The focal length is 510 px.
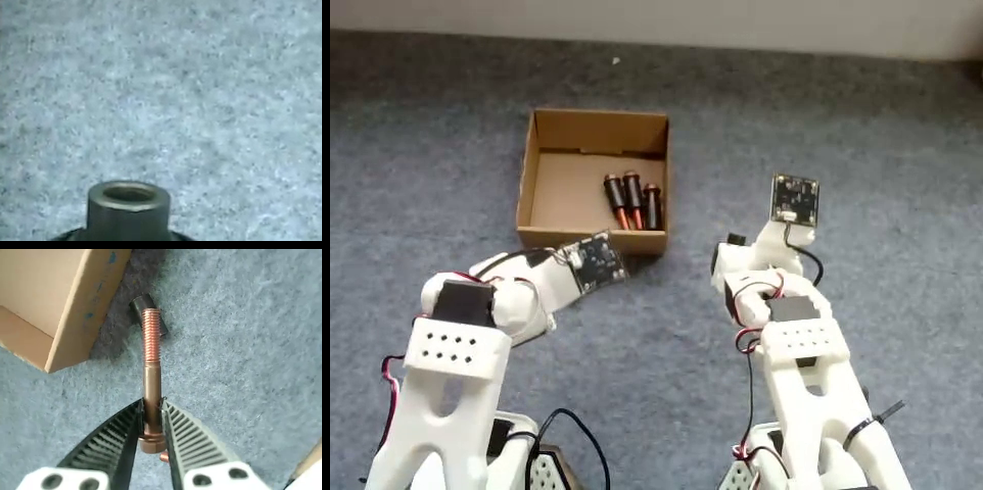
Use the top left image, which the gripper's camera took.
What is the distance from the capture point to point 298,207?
169mm

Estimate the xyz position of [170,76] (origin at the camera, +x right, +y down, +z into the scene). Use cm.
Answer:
(0.4, -1.7, 19.2)

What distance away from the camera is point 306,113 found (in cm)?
17.9

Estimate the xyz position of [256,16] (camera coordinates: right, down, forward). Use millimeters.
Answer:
(36, -39, 195)

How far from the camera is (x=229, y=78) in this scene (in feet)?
0.617

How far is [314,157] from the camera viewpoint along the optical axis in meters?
0.173

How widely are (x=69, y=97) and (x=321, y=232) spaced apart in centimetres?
10.3

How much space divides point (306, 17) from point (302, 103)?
3.4 centimetres

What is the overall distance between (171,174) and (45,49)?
7.4 cm

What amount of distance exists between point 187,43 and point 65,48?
1.92 inches

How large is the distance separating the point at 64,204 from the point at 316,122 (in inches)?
3.68

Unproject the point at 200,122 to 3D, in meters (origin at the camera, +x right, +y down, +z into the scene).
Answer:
(0.014, 0.001, 0.184)

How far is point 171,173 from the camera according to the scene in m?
0.179

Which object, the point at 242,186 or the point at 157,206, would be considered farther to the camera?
the point at 242,186

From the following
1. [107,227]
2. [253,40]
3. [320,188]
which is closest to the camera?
[107,227]

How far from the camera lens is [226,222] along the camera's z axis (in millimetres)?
171

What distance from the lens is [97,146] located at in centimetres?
18.8

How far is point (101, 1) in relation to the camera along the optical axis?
8.21 inches

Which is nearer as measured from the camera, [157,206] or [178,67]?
[157,206]

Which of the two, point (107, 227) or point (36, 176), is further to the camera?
point (36, 176)

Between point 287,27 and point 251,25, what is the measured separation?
13 millimetres

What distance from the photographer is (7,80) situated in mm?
203

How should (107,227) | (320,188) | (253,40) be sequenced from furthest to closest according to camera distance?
(253,40), (320,188), (107,227)
